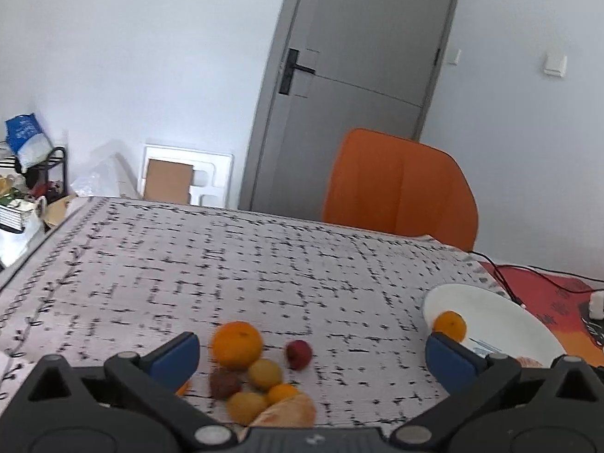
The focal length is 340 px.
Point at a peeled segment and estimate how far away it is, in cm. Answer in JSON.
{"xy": [290, 412], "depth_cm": 21.0}
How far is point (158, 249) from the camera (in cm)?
39.0
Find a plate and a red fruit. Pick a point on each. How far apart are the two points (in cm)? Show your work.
Plate: pixel (507, 319), depth: about 40.2 cm
Red fruit: pixel (298, 354), depth: about 27.9 cm
Offset in the image plane: about 27.1 cm
Depth offset = 40.2 - 27.9 = 12.3 cm
Straight-line distance = sqrt(offset in the image plane^2 + depth offset^2) = sqrt(27.1^2 + 12.3^2) = 29.8 cm
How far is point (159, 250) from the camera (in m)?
0.388
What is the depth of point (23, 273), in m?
0.272
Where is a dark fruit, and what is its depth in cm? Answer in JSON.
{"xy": [224, 384], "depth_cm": 23.0}
